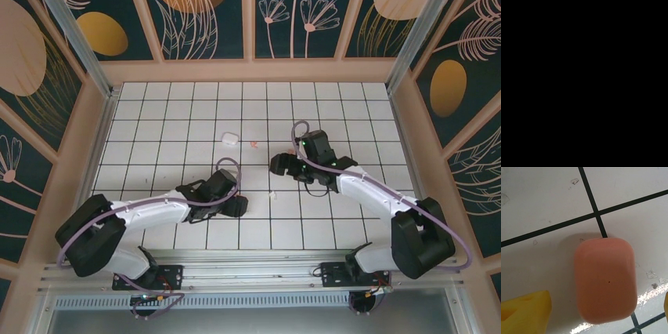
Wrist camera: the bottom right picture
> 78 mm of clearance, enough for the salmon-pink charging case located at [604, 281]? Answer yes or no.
Yes.
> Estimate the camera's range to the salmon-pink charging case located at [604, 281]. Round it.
0.10 m.
